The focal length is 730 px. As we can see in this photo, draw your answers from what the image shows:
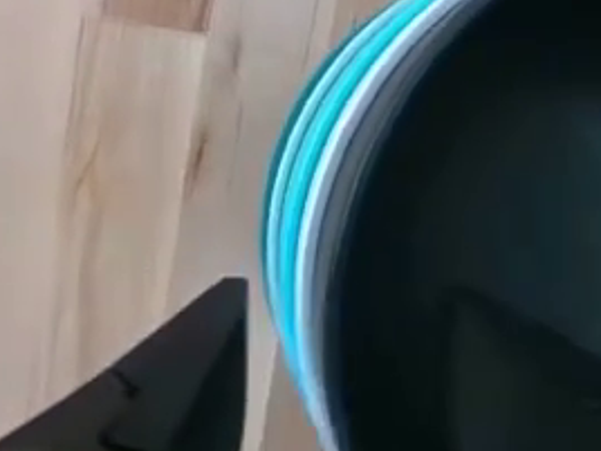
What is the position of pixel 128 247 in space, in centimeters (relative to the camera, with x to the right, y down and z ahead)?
(-6.2, 0.8, 26.3)

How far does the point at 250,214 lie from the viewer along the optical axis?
10.59 inches

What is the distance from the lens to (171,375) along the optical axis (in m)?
0.074

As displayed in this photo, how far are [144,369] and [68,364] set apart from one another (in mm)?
205

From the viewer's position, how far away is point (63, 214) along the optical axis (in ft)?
0.845

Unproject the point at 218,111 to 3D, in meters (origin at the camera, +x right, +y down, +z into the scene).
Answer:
(-0.030, -0.042, 0.261)

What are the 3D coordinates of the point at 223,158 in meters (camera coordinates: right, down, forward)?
(-0.028, -0.025, 0.264)

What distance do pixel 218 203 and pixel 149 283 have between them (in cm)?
3.9

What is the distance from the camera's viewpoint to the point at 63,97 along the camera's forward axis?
252mm

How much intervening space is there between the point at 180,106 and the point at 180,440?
0.208 metres

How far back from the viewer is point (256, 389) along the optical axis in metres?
0.279

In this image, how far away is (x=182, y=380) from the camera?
0.074 m

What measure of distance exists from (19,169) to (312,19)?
118 mm

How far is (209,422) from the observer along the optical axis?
74mm

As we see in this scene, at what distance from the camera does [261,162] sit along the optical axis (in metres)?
0.266

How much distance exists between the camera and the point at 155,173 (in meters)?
0.261

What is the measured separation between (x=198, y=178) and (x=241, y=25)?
0.187 ft
